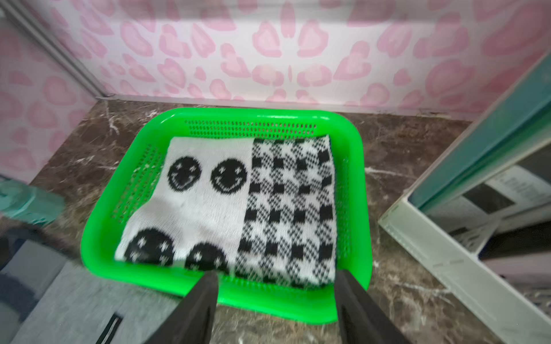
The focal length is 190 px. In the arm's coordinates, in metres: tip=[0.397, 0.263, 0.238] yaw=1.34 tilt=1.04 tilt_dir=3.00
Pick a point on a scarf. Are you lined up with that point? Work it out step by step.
Scarf: at (238, 208)
Where the gripper would land, going straight down: (291, 295)
Gap right in the image ~ -0.080 m
Gap up in the image ~ 0.109 m
Image right, in the arm's axes = (cos(yaw), sin(yaw)) = (cos(1.34), sin(1.34)) = (0.229, 0.973)
Image up, in the arm's axes = (-sin(yaw), cos(yaw)) = (-0.973, 0.229)
Move = gap right * image right + gap up * image up = -0.080 * (0.229, 0.973) + 0.109 * (-0.973, 0.229) = (-0.124, -0.053) m
Target = tip + move = (0.397, 0.263) + (-0.124, -0.053) = (0.273, 0.210) m
Length of the move = sqrt((-0.124)**2 + (-0.053)**2) = 0.135 m
Lined up (within 0.02 m)? 0.135 >= 0.02, so no
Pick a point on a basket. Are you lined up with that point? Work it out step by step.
Basket: at (268, 114)
Where the gripper would land, going straight down: (291, 295)
Gap right in the image ~ -0.029 m
Gap up in the image ~ 0.246 m
Image right, in the arm's axes = (cos(yaw), sin(yaw)) = (cos(1.34), sin(1.34)) = (0.229, 0.973)
Image up, in the arm's axes = (-sin(yaw), cos(yaw)) = (-0.973, 0.229)
Move = gap right * image right + gap up * image up = -0.029 * (0.229, 0.973) + 0.246 * (-0.973, 0.229) = (-0.246, 0.028) m
Target = tip + move = (0.397, 0.263) + (-0.246, 0.028) = (0.151, 0.291) m
Length of the move = sqrt((-0.246)**2 + 0.028**2) = 0.248 m
Lined up (within 0.02 m)? 0.248 >= 0.02, so no
